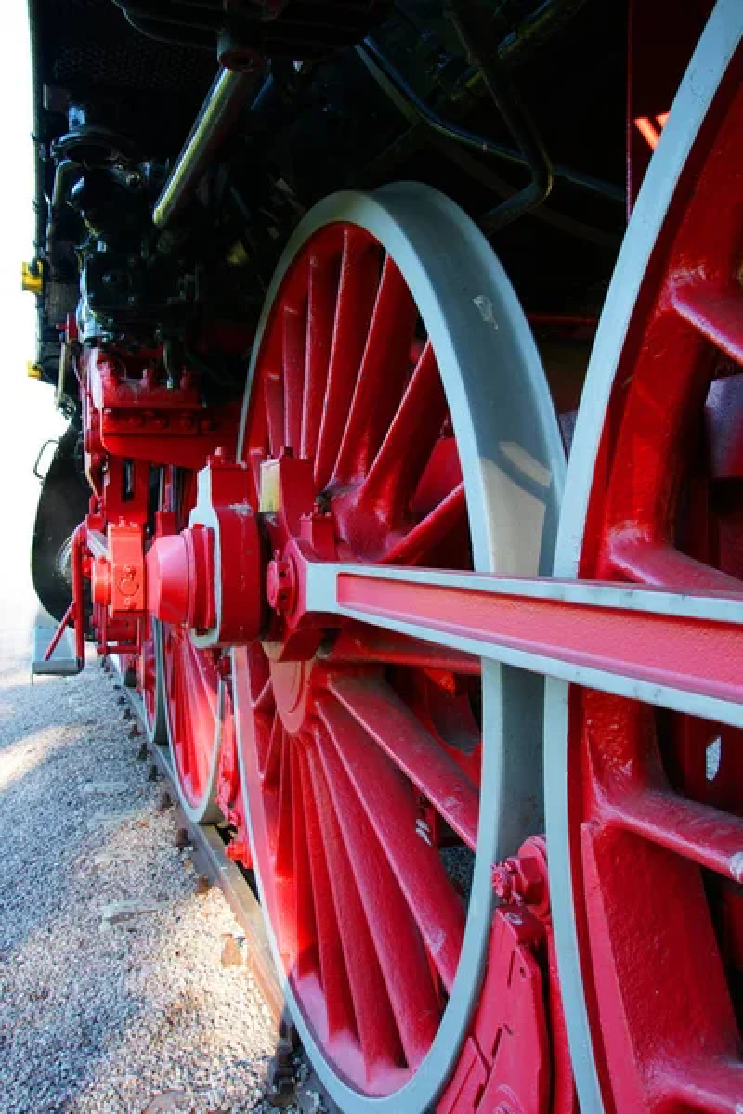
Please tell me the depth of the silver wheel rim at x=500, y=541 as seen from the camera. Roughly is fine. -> ~2.1 m
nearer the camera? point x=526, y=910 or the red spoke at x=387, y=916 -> Point x=526, y=910
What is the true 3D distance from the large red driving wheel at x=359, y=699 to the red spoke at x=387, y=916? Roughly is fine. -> ~0.5 m
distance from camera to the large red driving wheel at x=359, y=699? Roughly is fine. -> ~2.9 m
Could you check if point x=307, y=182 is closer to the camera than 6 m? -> Yes
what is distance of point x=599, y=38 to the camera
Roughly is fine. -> ~2.6 m
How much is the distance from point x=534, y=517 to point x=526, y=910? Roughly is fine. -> ~0.6 m
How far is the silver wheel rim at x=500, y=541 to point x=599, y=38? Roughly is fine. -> ~1.2 m
